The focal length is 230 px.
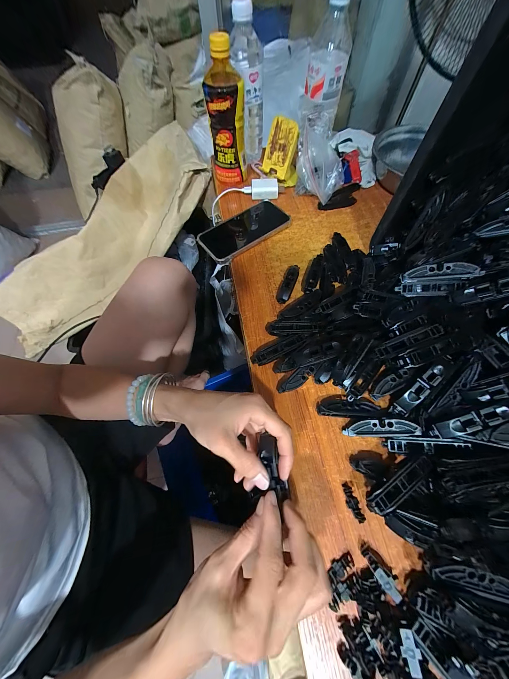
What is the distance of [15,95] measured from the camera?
1529mm

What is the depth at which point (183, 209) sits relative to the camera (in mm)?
596

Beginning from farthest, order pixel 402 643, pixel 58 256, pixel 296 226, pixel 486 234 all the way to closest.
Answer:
pixel 58 256, pixel 296 226, pixel 486 234, pixel 402 643

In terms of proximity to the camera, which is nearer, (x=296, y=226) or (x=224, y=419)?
(x=224, y=419)

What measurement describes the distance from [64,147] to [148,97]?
0.445m

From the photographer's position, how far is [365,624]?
20.3 cm

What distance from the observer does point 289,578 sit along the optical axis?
15.9 cm

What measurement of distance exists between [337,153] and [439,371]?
475mm

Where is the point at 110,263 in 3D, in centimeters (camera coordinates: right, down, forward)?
(-43.3, -23.0, 68.6)

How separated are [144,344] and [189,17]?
173.1 centimetres

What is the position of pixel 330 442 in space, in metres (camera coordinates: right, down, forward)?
(0.091, 0.123, 0.273)

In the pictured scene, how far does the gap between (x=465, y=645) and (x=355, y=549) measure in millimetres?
89

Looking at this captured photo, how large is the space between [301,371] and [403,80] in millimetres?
1435

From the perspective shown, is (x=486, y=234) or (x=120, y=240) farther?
(x=120, y=240)

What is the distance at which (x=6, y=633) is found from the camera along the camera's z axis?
0.212 meters

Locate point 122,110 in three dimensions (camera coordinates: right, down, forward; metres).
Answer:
(-0.578, -1.002, 0.997)

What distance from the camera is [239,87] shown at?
0.364 metres

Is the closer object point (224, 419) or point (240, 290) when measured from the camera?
point (224, 419)

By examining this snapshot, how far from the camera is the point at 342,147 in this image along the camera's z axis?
0.468m

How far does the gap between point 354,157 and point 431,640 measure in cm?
67.9

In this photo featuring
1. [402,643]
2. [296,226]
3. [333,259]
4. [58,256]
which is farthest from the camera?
[58,256]

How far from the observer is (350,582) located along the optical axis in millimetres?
215

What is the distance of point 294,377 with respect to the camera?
0.293 m
